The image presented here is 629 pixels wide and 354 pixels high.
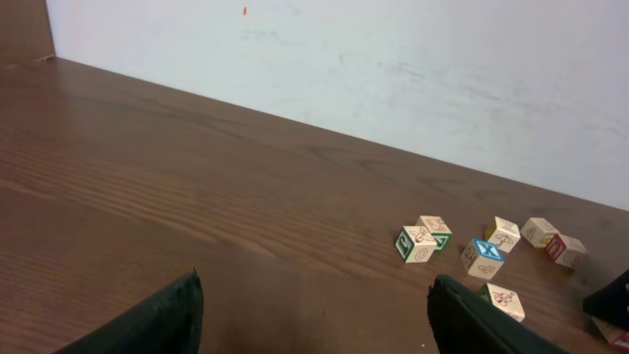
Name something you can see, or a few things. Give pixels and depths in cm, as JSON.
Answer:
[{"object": "wall", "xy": [394, 59], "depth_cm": 53.0}]

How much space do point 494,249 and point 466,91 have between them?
0.296m

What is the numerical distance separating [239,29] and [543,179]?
0.623 m

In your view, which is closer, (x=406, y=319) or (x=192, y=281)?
(x=192, y=281)

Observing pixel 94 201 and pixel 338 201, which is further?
pixel 338 201

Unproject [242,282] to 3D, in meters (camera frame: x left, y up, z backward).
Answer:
(0.067, -0.094, -0.285)

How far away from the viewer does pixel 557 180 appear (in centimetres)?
60.6

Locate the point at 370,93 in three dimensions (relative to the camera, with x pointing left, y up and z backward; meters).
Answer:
(-0.093, 0.147, -0.562)

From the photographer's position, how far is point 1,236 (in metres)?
0.265

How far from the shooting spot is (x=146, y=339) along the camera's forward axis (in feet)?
0.223

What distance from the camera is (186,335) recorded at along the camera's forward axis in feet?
0.289

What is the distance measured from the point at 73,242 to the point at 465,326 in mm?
321

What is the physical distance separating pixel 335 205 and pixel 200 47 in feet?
1.226

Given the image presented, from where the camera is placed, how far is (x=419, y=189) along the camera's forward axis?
50.2 cm

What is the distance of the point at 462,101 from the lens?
0.552m

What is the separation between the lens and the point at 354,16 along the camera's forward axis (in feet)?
1.656

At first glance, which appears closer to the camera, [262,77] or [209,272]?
[209,272]

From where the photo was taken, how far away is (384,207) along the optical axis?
438 millimetres
